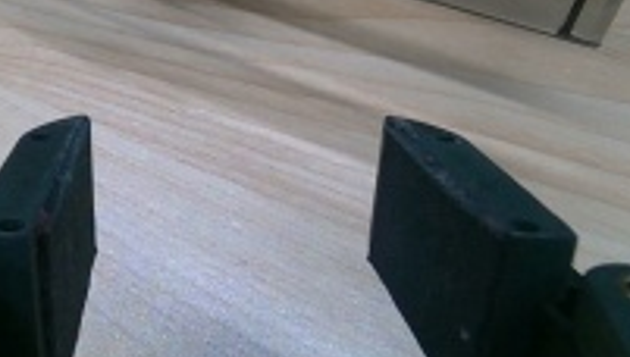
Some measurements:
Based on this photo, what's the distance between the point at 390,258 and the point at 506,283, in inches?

~1.1 in

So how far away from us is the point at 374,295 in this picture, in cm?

It's roughly 13.9 cm from the lens.

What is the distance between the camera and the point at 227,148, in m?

Estimated at 0.159 m.

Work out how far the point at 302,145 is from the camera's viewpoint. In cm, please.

Its depth is about 16.2 cm.

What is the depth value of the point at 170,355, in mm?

I'd say 125 mm.

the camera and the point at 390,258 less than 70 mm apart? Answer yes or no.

No.

